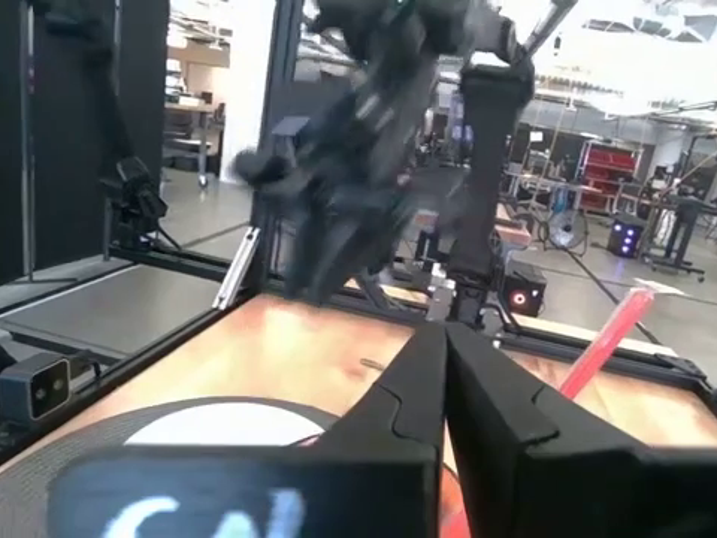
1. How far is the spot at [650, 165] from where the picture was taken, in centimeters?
438.0 centimeters.
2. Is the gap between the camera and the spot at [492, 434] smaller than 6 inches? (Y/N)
Y.
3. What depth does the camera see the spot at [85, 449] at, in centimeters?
43.1 centimeters.
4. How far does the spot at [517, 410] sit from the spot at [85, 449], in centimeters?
46.8 centimeters.
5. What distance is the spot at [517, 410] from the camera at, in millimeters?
64 millimeters.
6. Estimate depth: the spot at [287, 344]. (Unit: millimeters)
723 millimeters.
